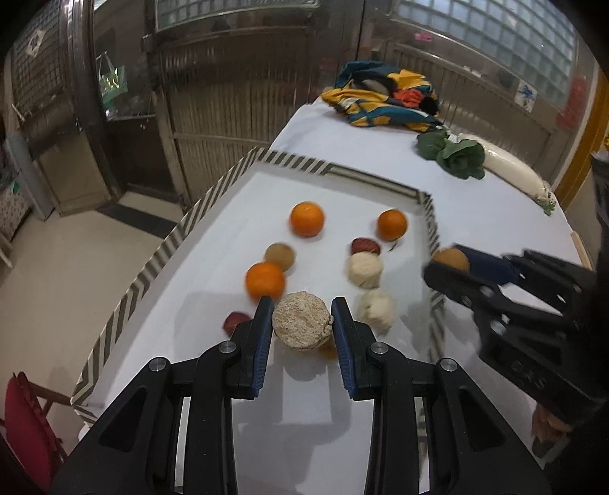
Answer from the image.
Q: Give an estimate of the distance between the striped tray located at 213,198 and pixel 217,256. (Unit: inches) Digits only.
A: 2.3
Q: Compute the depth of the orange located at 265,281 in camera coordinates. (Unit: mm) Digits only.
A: 166
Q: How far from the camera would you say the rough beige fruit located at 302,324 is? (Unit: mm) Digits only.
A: 109
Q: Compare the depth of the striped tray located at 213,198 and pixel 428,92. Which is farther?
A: pixel 428,92
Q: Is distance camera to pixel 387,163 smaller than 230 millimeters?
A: No
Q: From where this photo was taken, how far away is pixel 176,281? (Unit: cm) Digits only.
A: 18.4
